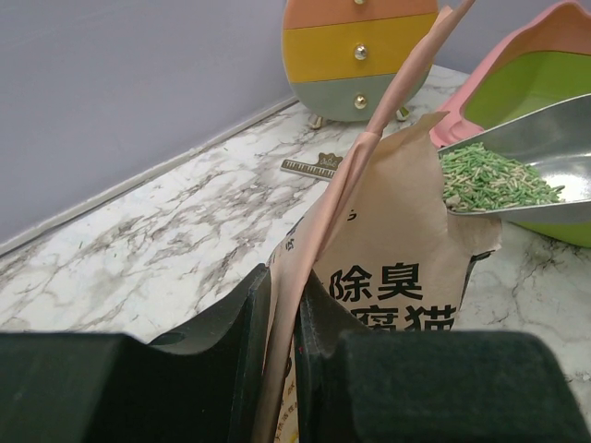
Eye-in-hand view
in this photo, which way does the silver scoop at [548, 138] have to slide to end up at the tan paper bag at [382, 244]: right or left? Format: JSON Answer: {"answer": "left"}
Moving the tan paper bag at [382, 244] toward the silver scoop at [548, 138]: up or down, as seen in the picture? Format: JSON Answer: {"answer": "up"}
